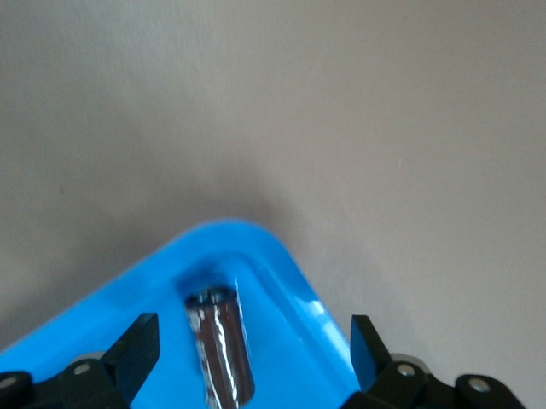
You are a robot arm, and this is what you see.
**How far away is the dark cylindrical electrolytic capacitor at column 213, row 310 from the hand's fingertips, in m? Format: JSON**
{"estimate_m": 0.024}

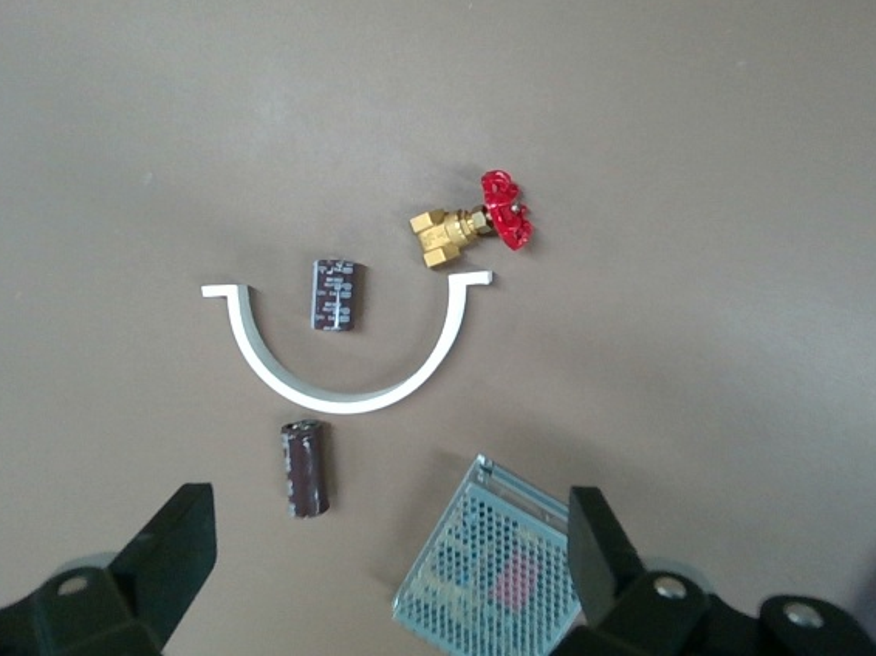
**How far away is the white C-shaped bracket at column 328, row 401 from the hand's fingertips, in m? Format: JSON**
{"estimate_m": 0.253}

